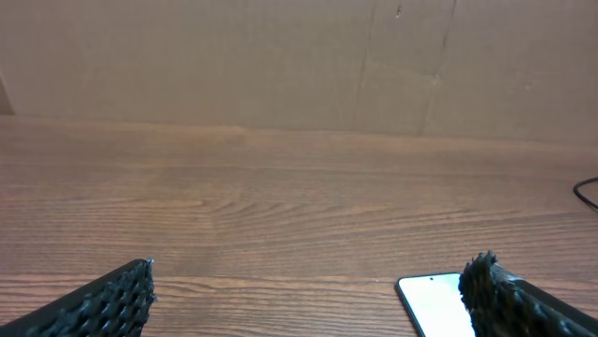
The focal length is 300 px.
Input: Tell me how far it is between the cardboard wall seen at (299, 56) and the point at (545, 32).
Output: About 46.1 centimeters
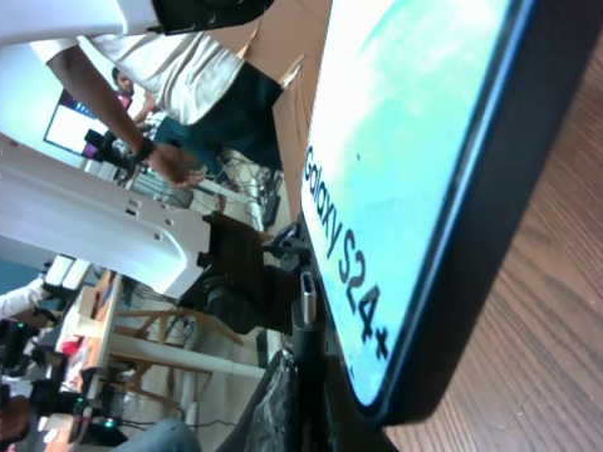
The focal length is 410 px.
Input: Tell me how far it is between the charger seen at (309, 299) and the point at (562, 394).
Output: About 23.0 centimeters
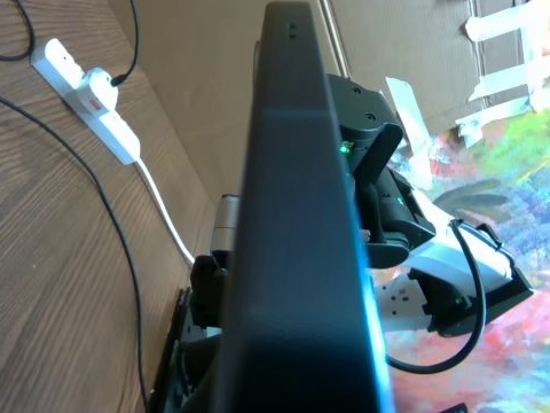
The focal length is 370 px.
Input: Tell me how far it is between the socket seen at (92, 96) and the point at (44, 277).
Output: About 25.7 centimeters
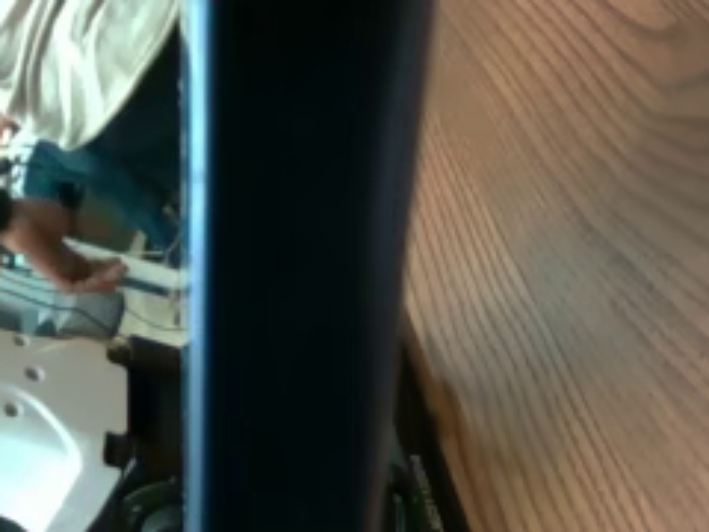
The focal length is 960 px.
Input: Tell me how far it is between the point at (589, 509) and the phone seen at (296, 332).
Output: About 34.3 centimeters
